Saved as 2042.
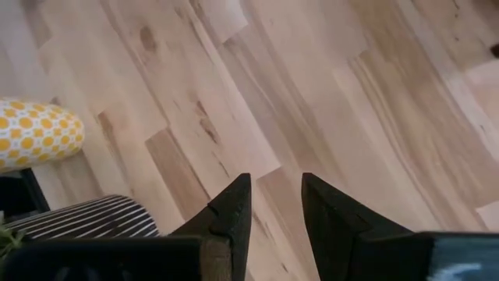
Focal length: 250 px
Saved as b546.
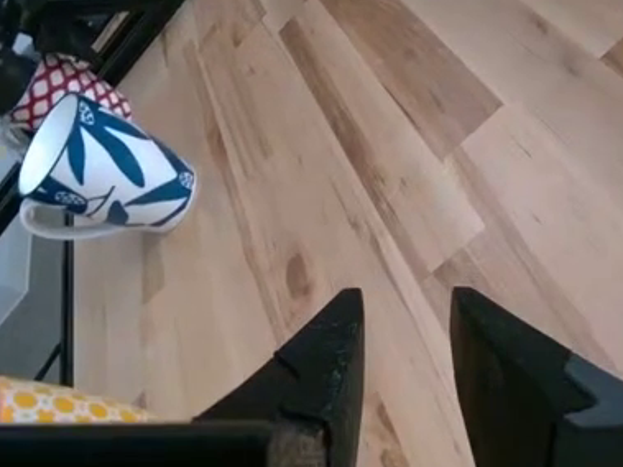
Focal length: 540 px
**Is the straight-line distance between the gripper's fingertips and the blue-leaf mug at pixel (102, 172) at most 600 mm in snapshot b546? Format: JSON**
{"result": true}

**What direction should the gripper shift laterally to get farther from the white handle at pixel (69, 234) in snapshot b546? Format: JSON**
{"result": "right"}

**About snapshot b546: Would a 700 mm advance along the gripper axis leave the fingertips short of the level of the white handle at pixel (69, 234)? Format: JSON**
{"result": false}

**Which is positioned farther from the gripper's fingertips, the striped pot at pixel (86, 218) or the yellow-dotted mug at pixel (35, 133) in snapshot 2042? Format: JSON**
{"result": "yellow-dotted mug"}

